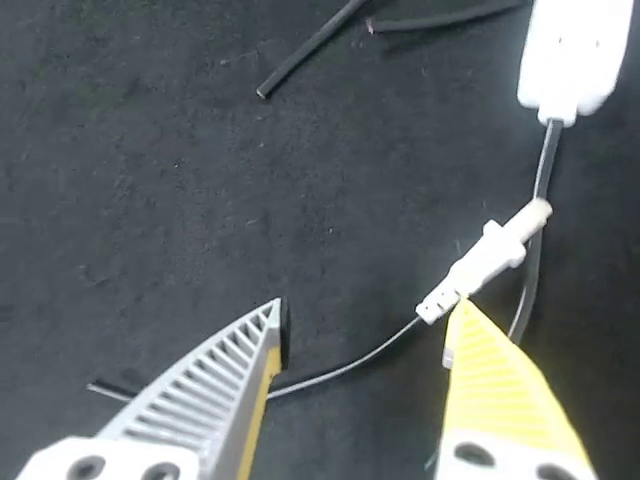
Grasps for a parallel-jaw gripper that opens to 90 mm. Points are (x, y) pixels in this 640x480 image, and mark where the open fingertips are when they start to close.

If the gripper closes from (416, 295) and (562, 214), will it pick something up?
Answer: No

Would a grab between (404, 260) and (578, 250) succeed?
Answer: No

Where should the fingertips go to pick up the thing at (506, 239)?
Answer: [[415, 203], [567, 323]]

